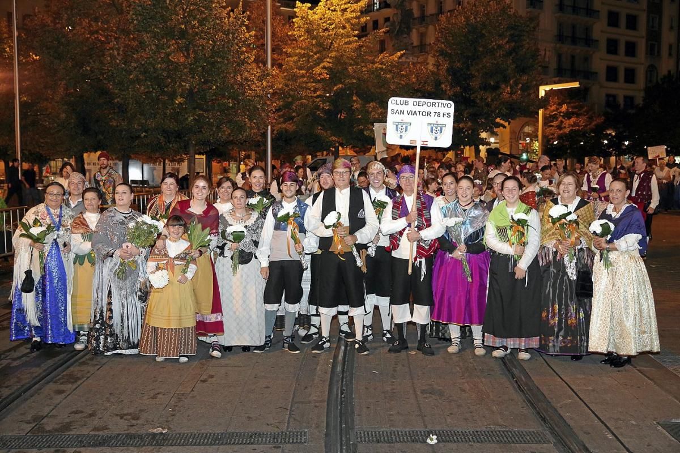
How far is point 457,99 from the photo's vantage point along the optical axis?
121 feet

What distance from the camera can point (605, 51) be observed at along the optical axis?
207 feet

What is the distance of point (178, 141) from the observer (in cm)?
2152

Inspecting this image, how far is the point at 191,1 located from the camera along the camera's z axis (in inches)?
707

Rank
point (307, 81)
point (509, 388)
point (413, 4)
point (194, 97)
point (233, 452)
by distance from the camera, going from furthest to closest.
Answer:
1. point (413, 4)
2. point (307, 81)
3. point (194, 97)
4. point (509, 388)
5. point (233, 452)

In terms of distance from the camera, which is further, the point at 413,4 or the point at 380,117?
the point at 413,4

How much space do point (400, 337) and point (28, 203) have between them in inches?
712

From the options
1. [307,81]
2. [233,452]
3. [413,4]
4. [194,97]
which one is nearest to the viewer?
[233,452]

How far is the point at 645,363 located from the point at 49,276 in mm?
6795

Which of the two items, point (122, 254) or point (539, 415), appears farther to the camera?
point (122, 254)

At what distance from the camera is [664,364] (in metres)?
7.88

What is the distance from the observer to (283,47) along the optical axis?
1423 inches

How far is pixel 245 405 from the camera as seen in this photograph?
21.3 feet

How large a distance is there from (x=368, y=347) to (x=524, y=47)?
3097 centimetres

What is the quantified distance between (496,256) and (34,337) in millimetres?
5400

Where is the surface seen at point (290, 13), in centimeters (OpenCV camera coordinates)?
(-436, -1893, 6544)

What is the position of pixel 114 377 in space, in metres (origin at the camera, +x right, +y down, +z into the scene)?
(-2.26, 1.51, 7.35)

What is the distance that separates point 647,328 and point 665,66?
67.7 m

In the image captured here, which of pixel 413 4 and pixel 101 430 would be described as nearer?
pixel 101 430

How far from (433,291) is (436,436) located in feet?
9.70

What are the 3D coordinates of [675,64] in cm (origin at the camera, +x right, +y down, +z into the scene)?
(3118, -1502, 6831)

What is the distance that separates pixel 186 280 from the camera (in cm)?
796

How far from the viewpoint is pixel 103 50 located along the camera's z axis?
28.4 meters
